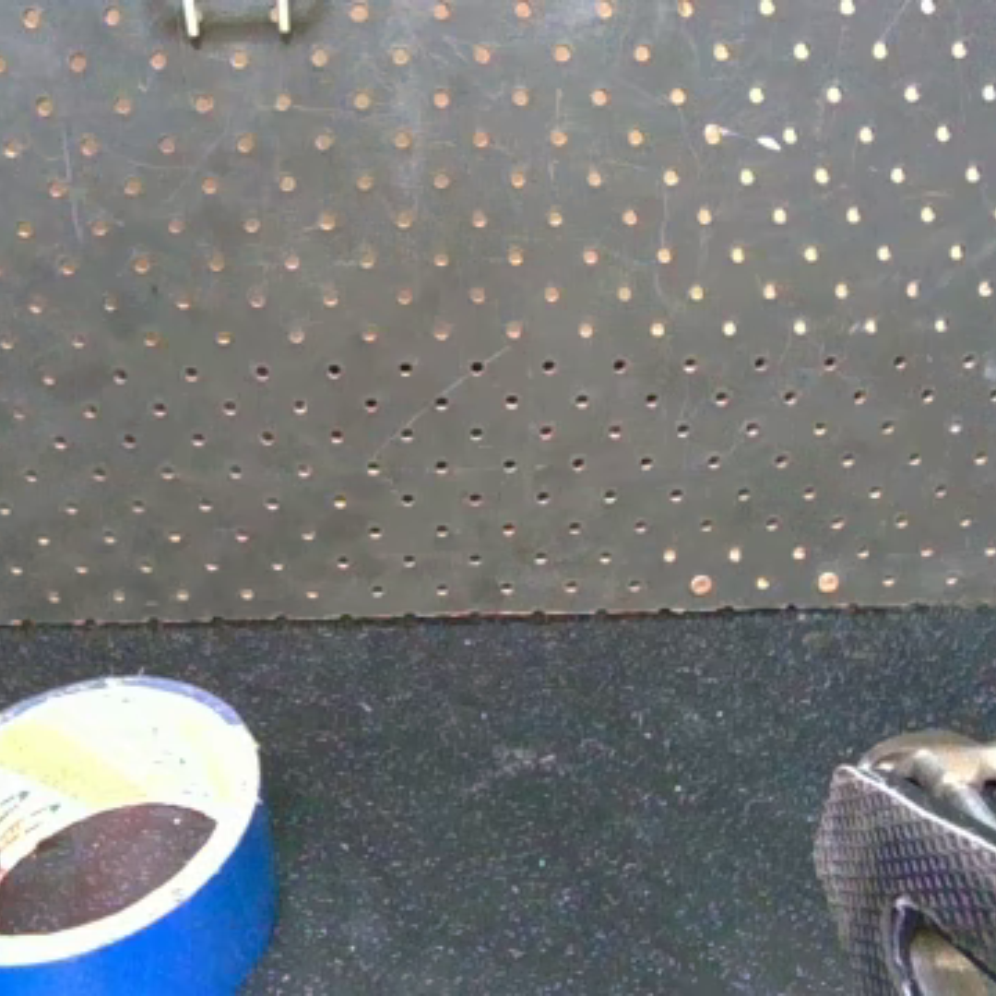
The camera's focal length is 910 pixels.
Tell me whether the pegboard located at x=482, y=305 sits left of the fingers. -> No
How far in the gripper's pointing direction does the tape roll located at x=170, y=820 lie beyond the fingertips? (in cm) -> About 12.6 cm.
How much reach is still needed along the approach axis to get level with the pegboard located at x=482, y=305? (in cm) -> 23.6 cm ahead.
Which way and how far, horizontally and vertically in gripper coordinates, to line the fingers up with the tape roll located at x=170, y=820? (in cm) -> You'd move 7.6 cm to the left and 14.5 cm down.
